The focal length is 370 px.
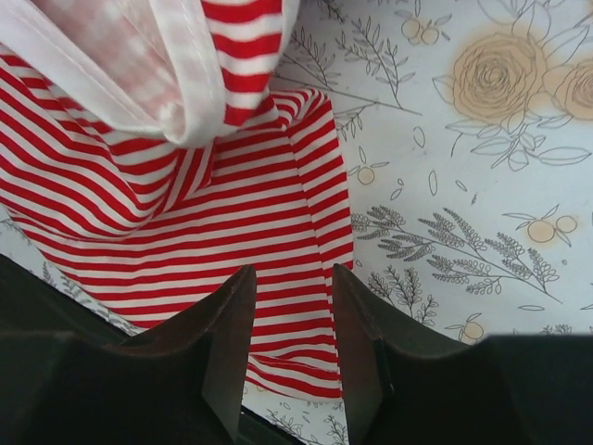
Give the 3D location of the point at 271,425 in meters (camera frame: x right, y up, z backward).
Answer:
(-0.017, -0.129, -0.236)

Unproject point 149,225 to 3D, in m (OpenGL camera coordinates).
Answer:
(-0.094, 0.001, -0.233)

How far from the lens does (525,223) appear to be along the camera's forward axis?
0.581 feet

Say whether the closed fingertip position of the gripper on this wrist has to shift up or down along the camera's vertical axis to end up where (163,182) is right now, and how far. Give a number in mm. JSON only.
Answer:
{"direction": "up", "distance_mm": 37}

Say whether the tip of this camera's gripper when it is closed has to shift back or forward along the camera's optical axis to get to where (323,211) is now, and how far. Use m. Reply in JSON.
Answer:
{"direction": "forward", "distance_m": 0.055}

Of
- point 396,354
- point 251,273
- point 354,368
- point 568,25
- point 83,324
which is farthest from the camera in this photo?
point 83,324

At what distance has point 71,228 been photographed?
0.628 ft

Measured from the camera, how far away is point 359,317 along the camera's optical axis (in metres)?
0.090

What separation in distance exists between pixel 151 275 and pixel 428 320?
16.6 centimetres

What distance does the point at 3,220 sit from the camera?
0.963 ft

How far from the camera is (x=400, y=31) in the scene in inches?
7.28

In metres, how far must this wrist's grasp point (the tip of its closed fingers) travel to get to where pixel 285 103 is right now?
0.070

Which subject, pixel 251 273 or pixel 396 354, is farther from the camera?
pixel 251 273

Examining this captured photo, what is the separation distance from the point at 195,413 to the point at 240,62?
0.268 ft

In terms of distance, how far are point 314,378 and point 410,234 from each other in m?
0.093

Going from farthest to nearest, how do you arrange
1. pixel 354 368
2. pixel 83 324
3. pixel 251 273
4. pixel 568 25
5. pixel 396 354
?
pixel 83 324 > pixel 568 25 > pixel 251 273 > pixel 354 368 > pixel 396 354

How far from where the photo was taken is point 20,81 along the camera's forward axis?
0.174 meters

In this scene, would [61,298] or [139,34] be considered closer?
[139,34]

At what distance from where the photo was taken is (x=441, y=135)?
18.5cm

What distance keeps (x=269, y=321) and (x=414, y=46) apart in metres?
0.163

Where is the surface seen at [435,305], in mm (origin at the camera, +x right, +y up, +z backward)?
(75, -42, -195)

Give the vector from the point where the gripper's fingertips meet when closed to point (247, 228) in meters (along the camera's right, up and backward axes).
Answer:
(-0.028, 0.018, -0.068)

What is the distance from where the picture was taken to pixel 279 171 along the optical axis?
0.694 feet

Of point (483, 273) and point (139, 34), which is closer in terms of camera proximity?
point (139, 34)

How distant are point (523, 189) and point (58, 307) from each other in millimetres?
329

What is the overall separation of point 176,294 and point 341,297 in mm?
136

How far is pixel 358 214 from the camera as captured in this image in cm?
20.3
